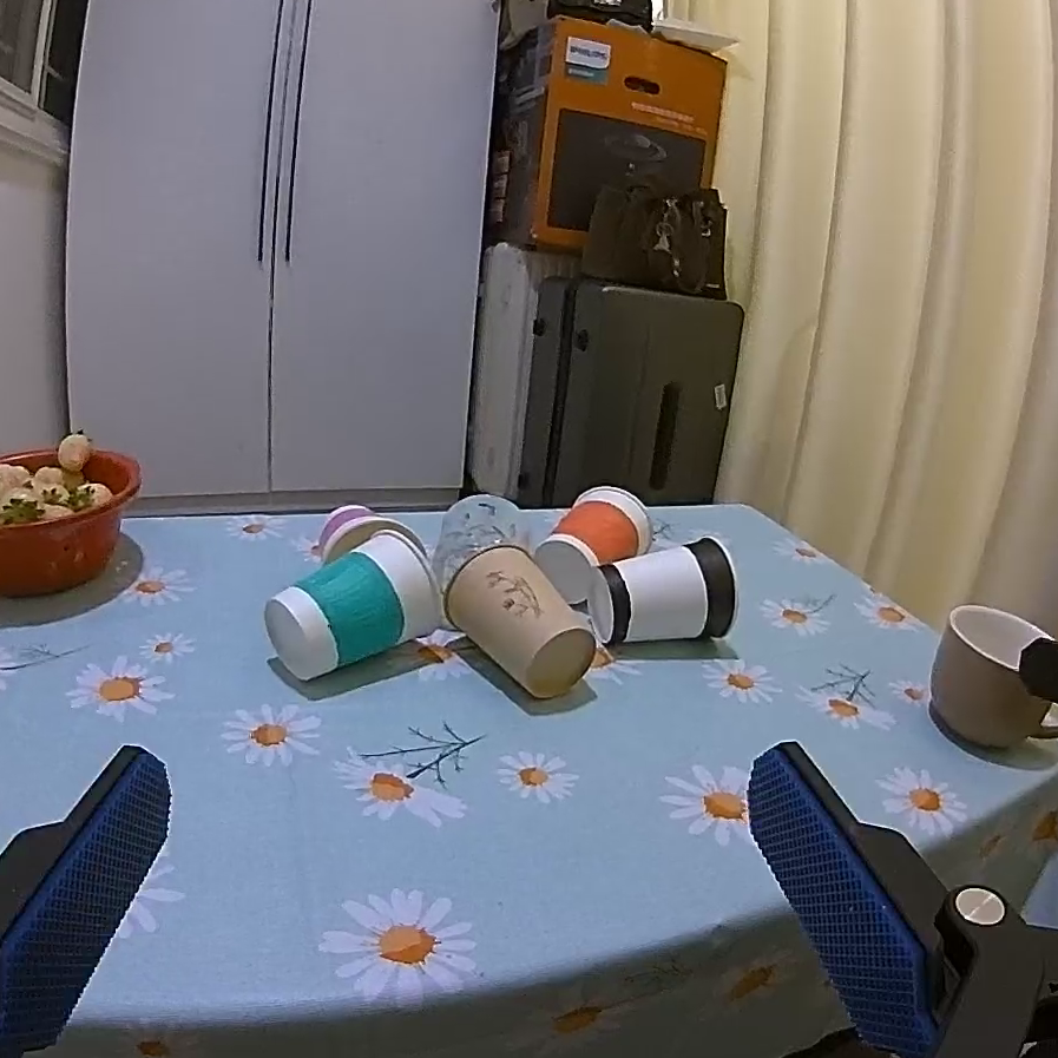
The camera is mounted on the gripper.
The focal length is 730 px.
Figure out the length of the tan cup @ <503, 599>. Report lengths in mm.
104 millimetres
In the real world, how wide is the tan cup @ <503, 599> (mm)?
57 millimetres
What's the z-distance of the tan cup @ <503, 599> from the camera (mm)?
441 millimetres
